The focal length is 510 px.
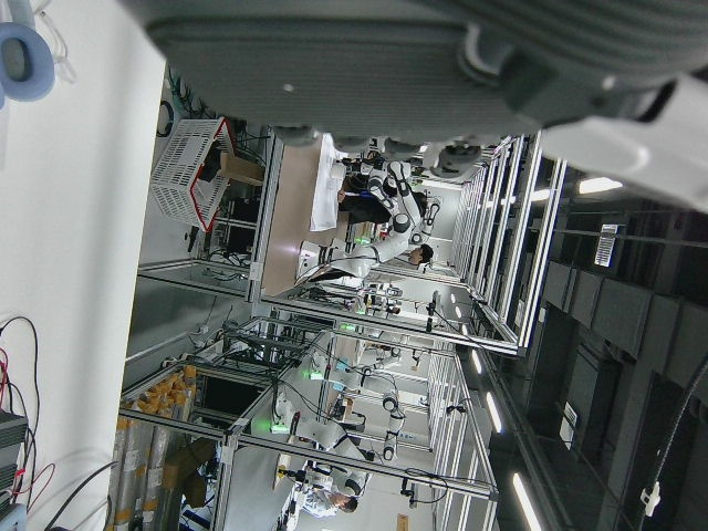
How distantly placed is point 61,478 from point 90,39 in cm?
82.3

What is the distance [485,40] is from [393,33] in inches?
0.60

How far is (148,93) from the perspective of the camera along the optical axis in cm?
101.7

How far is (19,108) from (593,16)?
95.0cm

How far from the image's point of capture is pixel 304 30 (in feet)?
0.29

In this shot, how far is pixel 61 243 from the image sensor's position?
918mm

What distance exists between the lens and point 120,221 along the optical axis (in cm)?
100.9

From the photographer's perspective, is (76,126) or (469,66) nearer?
(469,66)

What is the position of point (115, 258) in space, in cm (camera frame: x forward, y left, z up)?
(101.7, 47.8, 1.0)

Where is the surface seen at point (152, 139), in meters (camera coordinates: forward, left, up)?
(1.047, 0.417, 0.253)

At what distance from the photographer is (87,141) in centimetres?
92.3

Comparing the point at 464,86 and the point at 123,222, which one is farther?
the point at 123,222

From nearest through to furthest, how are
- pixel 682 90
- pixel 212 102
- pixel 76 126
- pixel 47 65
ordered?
pixel 682 90, pixel 212 102, pixel 47 65, pixel 76 126

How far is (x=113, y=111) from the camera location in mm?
954

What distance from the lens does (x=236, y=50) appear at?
3.73 inches

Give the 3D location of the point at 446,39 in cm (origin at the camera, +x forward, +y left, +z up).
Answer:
(8.6, -1.5, 3.8)

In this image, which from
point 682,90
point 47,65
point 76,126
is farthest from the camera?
point 76,126

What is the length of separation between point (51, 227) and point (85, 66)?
0.29 metres

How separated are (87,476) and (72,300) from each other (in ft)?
1.24

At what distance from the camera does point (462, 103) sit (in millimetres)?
101

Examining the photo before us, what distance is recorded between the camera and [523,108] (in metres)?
0.09

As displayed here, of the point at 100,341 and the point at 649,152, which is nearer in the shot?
the point at 649,152

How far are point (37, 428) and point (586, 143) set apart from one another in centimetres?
109.8
